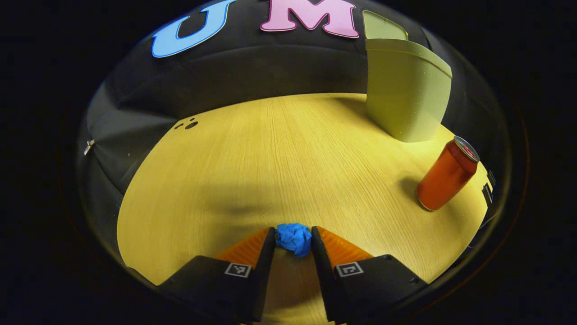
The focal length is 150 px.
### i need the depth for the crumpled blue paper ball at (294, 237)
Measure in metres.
0.126

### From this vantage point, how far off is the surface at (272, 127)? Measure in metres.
0.325

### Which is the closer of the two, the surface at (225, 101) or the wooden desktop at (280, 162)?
wooden desktop at (280, 162)

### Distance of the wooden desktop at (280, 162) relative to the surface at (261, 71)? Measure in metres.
0.384

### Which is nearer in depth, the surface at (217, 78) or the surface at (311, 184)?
surface at (311, 184)

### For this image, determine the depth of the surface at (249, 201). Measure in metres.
0.186

